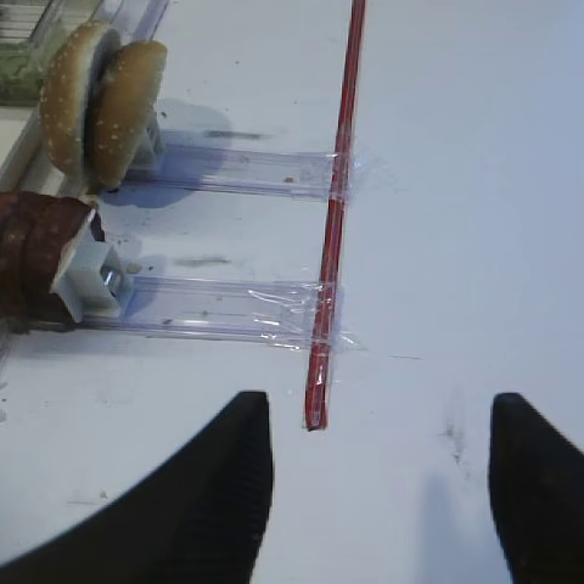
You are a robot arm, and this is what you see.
Cutting the print down the middle and keeping only the right piece, would you still have most of the sesame bun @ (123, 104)?
No

Would pulling the sesame bun to the right bring it closer to the centre of the photo?
Yes

